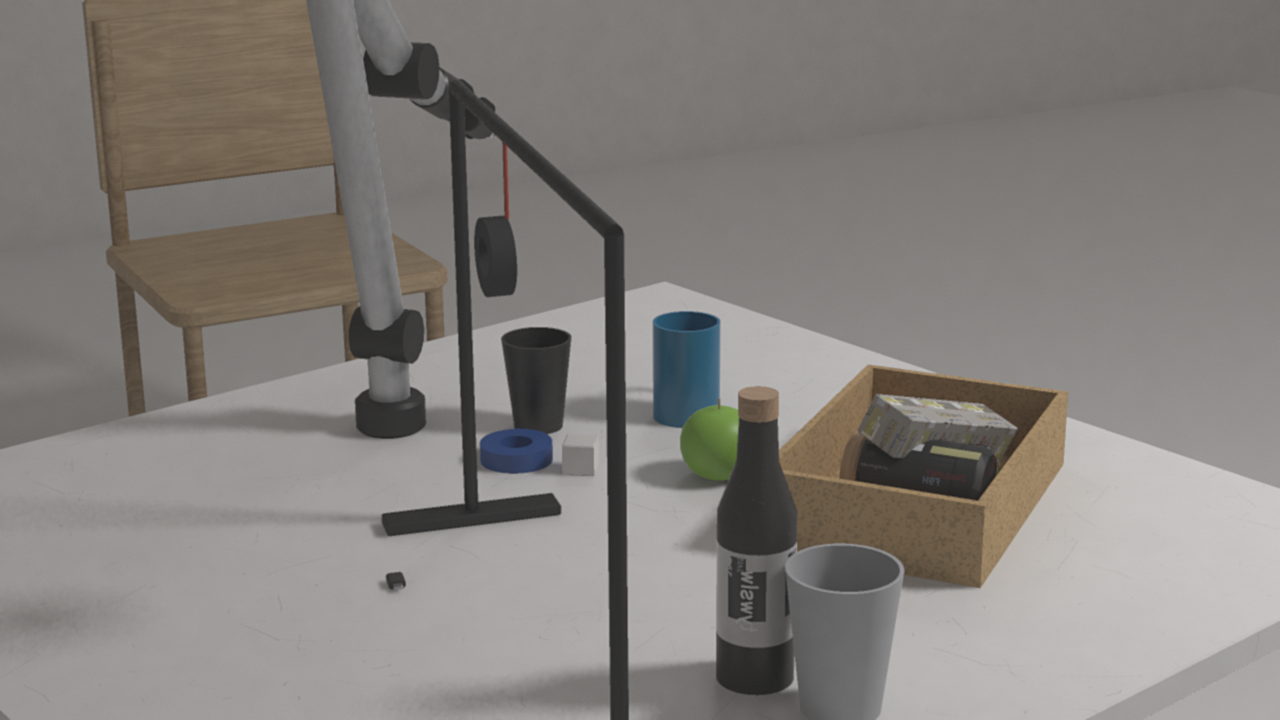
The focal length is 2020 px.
- The box at (933, 422) — depth (feet)? Answer in JSON.
- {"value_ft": 5.9}
- Given 4 feet, is the cup at (537, 376) nearer the camera than that? Answer in JSON.
- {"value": false}
- What's the range from the camera to the mug at (685, 365) (feet)? Answer in JSON.
- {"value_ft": 6.6}
- From where this photo was taken, how far away is the spot at pixel (765, 689) (feet)? Answer in JSON.
- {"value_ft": 5.0}
- Tell me: the spot at pixel (399, 324) or the spot at pixel (557, 666), which is nearer the camera? Answer in JSON.
- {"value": "spot at pixel (557, 666)"}
- Depth estimate for the spot at pixel (841, 560), please. Answer in feet. Answer in JSON.
- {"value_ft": 4.9}
- Can you tell if the spot at pixel (809, 370) is more than 9 feet away from the camera? Answer in JSON.
- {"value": false}
- Say whether the spot at pixel (808, 549) sits closer to the lens than the spot at pixel (425, 345) does. Answer in JSON.
- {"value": true}
